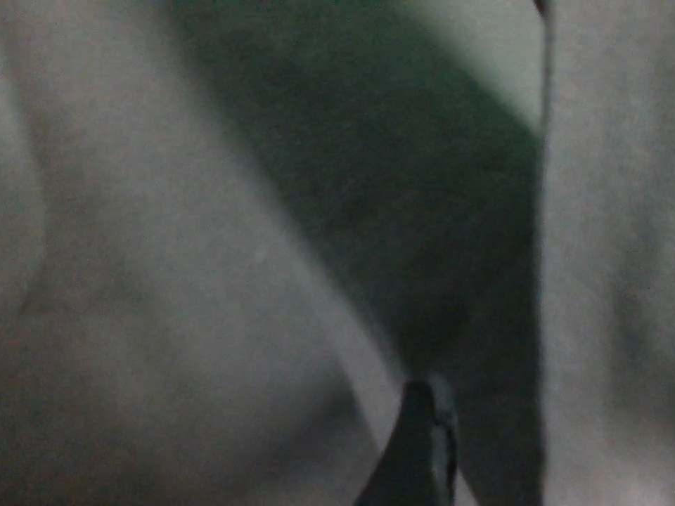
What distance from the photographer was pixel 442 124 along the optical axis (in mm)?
174

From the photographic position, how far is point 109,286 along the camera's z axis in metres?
0.122

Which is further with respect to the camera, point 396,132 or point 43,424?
point 396,132

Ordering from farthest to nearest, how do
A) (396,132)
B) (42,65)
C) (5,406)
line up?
1. (396,132)
2. (42,65)
3. (5,406)

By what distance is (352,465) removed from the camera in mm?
133

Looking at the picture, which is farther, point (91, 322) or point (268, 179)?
point (268, 179)

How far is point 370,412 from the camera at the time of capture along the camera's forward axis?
0.139 meters

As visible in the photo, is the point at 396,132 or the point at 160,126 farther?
the point at 396,132

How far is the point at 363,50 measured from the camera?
16.8cm

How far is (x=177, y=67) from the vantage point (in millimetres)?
141

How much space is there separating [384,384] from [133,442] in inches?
2.12

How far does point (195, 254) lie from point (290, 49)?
58 millimetres

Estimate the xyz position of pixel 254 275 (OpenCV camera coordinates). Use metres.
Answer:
(-0.017, 0.005, 0.135)

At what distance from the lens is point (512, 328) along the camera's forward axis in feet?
0.540

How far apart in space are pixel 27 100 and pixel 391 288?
83 millimetres

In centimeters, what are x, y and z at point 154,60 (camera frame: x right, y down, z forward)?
(-3.9, -4.1, 13.9)

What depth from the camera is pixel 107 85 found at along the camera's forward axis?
0.133 metres

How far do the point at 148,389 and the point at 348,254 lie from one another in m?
0.052

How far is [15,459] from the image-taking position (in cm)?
10.7

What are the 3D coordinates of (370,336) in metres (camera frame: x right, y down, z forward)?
(0.008, 0.019, 0.144)

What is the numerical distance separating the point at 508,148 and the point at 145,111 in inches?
4.05

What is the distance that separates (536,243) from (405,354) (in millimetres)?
60

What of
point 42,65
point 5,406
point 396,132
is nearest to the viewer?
point 5,406
